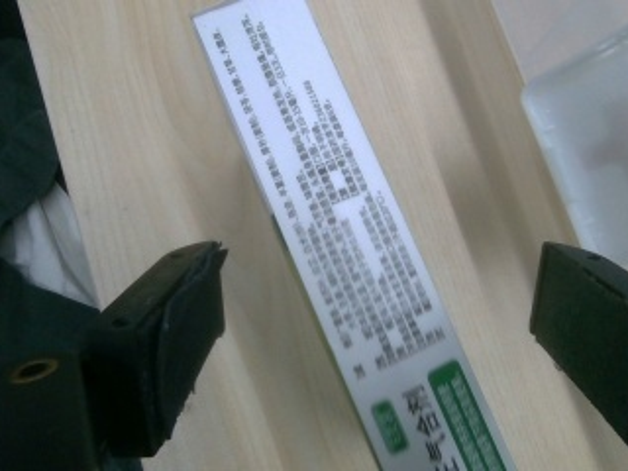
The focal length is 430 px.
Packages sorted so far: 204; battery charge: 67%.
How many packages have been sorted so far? So far, 204 packages have been sorted.
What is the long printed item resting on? A light wood-grain surface.
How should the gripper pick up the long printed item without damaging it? Grip gently across its narrow width.
i need the depth for point (287, 67)
Give it in centimetres. Digits only. 9.8
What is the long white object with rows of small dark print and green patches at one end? It is a long, narrow product box with printed text on it.
